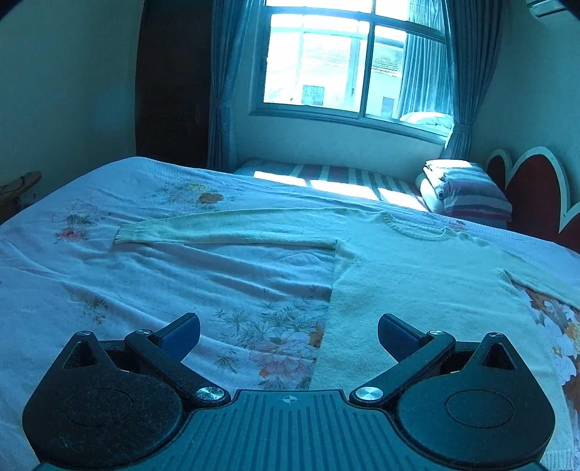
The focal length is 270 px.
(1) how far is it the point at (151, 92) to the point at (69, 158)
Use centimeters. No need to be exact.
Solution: Estimated: 96 cm.
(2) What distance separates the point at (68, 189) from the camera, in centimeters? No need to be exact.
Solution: About 51 cm from the camera.
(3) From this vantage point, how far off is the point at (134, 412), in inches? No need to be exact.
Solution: 2 in.
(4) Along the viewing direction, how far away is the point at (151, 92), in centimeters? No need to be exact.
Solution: Maybe 194 cm.
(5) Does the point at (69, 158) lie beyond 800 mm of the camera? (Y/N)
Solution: Y.
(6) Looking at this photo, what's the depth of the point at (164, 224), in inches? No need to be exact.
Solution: Roughly 19 in.
